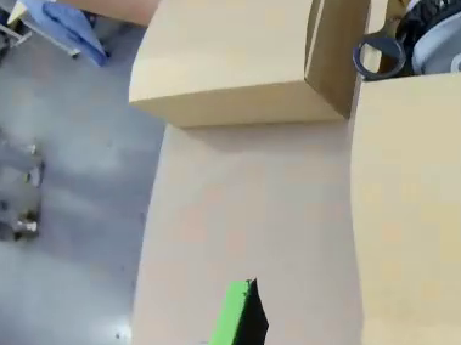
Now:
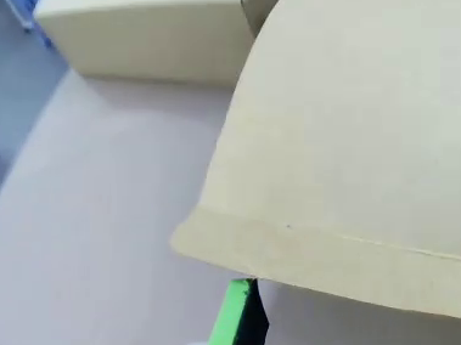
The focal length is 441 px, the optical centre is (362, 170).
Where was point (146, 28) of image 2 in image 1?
[231, 99]
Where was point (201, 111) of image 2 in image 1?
[289, 143]
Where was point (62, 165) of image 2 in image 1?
[192, 206]
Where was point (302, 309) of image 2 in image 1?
hidden
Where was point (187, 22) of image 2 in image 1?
[264, 92]
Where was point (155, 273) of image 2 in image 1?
[291, 270]
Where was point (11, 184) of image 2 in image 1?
[151, 228]
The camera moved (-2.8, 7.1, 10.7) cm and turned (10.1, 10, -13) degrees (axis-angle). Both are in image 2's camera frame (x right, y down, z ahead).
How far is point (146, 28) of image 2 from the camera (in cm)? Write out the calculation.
Match in image 1: (231, 99)
Lens distortion: too large to triangulate
Estimated depth ≈ 28.5 cm
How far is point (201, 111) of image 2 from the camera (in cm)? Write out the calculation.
Match in image 1: (289, 143)
Lens distortion: too large to triangulate
Estimated depth ≈ 32.5 cm
